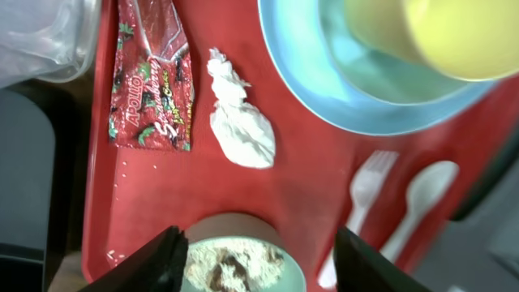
<question>Hit the yellow cup sideways toward the farthest side edge of the frame. Which way is that, left or right?</question>
<answer>left</answer>
<question>The red snack wrapper is not as close as the yellow cup to which side edge of the photo, right or left?</question>
<answer>right</answer>
<question>If a vertical line swept across the image from left to right, which would it hit last: the red snack wrapper or the white tissue?</question>
<answer>the white tissue</answer>
<question>Consider two claims. First: the red snack wrapper is farther from the lens than the yellow cup. Second: the yellow cup is farther from the lens than the red snack wrapper. Which one is correct, the second claim or the first claim?</question>
<answer>the first claim</answer>
